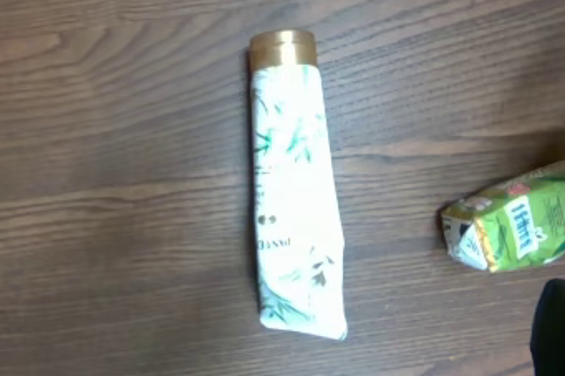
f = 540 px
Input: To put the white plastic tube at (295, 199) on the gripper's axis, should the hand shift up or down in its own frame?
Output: down
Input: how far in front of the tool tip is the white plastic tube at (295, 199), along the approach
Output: 0.226 m
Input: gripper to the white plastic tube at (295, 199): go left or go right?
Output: right
